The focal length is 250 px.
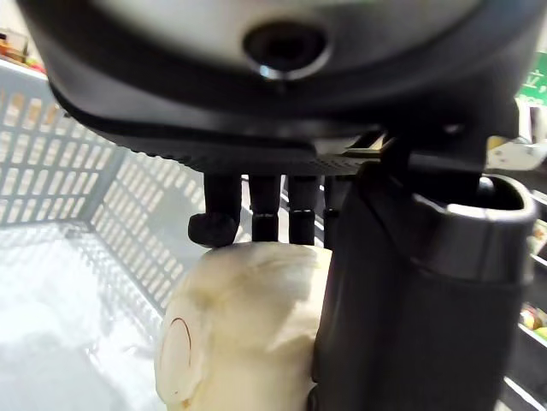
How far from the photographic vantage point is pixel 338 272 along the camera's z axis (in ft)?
0.20

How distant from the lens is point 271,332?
82 millimetres

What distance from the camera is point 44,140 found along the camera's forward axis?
22.7cm

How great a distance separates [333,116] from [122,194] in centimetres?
32.1

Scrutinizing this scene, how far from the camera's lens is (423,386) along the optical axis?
0.04m

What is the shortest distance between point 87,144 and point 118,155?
0.03 metres

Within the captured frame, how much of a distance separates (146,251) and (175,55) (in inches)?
12.01

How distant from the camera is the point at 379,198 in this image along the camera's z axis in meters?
0.05

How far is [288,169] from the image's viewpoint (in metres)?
0.08

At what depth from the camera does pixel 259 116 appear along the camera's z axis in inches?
1.95

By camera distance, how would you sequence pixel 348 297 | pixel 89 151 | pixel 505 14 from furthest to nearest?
pixel 89 151 → pixel 348 297 → pixel 505 14

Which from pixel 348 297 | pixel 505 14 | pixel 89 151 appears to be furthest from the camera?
pixel 89 151

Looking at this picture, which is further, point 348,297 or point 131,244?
point 131,244

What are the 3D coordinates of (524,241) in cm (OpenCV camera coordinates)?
(3.8, 0.4, 4.0)

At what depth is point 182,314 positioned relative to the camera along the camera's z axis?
9.8 cm

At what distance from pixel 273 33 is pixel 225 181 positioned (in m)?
0.09

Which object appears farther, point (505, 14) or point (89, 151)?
point (89, 151)

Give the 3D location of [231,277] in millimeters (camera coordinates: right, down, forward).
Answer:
(-21, 23, 97)

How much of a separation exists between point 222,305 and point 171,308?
0.099ft

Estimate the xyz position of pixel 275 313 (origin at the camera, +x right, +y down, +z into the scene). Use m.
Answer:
(-0.003, 0.032, 0.085)

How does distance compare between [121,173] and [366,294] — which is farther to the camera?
[121,173]

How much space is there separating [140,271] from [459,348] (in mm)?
335

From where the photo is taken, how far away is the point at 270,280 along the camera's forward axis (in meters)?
0.09
